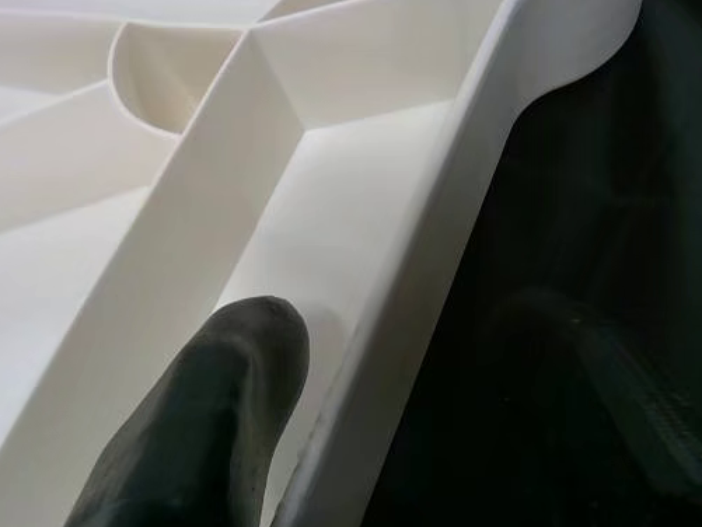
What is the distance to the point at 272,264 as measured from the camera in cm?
14.3

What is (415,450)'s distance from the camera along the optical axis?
3.86 inches

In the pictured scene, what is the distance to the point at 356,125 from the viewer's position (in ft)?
0.50

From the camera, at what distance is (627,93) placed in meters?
0.13

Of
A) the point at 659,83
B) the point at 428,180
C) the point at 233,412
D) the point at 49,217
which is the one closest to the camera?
the point at 233,412

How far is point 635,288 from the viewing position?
0.11 meters

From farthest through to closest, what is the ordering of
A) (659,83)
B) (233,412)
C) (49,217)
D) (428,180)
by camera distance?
(49,217) > (659,83) > (428,180) > (233,412)

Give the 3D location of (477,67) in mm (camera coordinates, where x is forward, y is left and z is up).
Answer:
(107, -24, 36)

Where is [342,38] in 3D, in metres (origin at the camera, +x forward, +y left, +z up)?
(0.139, 0.002, 0.055)

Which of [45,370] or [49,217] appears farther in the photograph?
[49,217]

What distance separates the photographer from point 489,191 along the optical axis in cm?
13.0

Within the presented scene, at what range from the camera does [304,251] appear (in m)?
0.14

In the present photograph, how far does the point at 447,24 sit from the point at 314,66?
36 mm

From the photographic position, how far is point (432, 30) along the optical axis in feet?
0.43

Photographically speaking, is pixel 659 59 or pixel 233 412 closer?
pixel 233 412

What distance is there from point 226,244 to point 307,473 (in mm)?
81

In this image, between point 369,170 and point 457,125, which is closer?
point 457,125

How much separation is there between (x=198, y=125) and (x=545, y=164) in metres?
0.08

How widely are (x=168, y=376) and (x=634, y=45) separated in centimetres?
13.5

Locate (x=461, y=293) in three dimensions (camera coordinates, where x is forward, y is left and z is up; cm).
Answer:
(11.8, -2.3, -0.6)

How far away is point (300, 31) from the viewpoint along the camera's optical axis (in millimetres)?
143

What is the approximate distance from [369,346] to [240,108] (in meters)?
0.09
